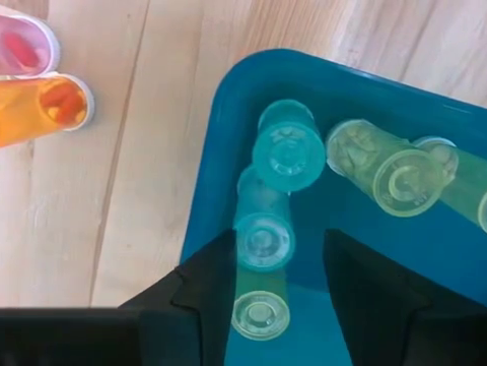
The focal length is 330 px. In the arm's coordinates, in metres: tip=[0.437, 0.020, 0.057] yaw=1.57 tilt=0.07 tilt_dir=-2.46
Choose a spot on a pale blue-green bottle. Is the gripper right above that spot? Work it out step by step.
Pale blue-green bottle: at (287, 148)
Where the gripper would land: (282, 238)
Gap right in the picture ~ 0.001 m
Gap up in the picture ~ 0.030 m
Picture right, in the arm's axes = (cos(yaw), sin(yaw)) = (cos(1.57), sin(1.57)) = (0.001, 1.000)
Picture up, in the arm's axes = (-sin(yaw), cos(yaw)) = (-1.000, 0.001)
Move = gap right * picture right + gap up * picture up = 0.001 * (0.001, 1.000) + 0.030 * (-1.000, 0.001) = (-0.030, 0.001) m
New position = tip + move = (0.437, 0.020) + (-0.030, 0.001) = (0.407, 0.021) m
Length of the move = sqrt((-0.030)**2 + 0.001**2) = 0.030 m
Lined up (within 0.02 m)? 0.030 >= 0.02, so no
